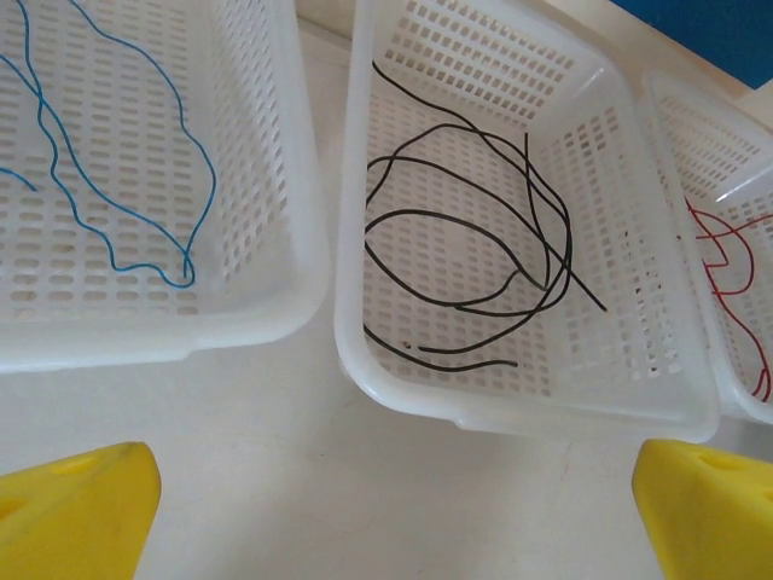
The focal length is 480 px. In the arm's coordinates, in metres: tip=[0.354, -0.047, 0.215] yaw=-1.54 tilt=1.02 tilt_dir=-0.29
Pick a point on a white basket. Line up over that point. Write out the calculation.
White basket: at (623, 371)
Where the gripper would land: (227, 514)
Gap right in the picture ≈ 0.261 m
Gap up in the picture ≈ 0.096 m
Picture right, in the arm's axes = (cos(yaw), sin(yaw)) = (cos(-1.54), sin(-1.54)) = (0.031, -1.000)
Picture up, in the arm's axes = (-sin(yaw), cos(yaw)) = (1.000, 0.031)
Move = gap right · picture right + gap up · picture up = 0.261 · (0.031, -1.000) + 0.096 · (1.000, 0.031) = (0.104, -0.258) m
Target = tip + move = (0.354, -0.047) + (0.104, -0.258) = (0.458, -0.305) m
Length of the move = √(0.104² + (-0.258)²) = 0.278 m
Lined up before the move (within 0.02 m)? 0.278 ≥ 0.02, so no
